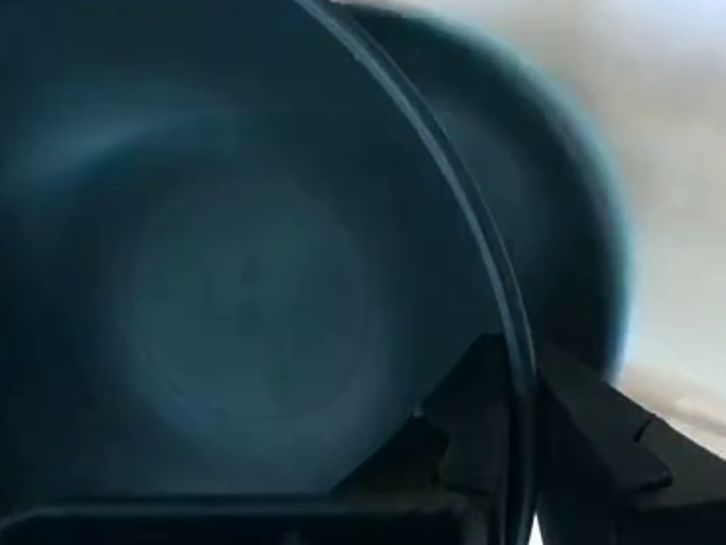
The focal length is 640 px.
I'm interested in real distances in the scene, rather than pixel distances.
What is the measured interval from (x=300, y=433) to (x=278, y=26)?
3.45 inches

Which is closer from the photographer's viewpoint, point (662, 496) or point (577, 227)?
point (662, 496)

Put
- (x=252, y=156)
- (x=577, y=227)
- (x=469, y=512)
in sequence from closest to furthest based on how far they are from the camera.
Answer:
(x=469, y=512) → (x=252, y=156) → (x=577, y=227)

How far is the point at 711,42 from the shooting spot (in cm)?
19.3

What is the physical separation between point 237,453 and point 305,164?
2.74 inches

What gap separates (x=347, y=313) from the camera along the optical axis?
141 millimetres

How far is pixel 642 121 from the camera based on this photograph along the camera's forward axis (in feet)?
0.690

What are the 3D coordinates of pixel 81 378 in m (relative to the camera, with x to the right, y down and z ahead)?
(-0.064, 0.024, 0.159)

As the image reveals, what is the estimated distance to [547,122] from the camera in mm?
227

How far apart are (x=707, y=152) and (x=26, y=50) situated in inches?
7.71

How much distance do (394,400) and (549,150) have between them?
13.1cm

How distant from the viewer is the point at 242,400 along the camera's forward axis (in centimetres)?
15.3

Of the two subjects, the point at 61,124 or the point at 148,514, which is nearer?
the point at 148,514

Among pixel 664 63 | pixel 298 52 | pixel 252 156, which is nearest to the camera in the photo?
pixel 298 52

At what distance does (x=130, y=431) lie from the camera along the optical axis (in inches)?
6.22

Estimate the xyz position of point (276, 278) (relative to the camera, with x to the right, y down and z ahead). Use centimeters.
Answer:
(-1.8, 0.1, 14.5)

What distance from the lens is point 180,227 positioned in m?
0.149

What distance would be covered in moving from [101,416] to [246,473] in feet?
0.120

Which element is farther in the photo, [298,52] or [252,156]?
[252,156]

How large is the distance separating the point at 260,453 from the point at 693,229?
6.42 inches

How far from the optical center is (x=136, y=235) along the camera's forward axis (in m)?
0.152

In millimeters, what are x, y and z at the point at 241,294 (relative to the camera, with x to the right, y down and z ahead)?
(-27, 5, 148)

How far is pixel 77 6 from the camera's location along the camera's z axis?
0.124 meters
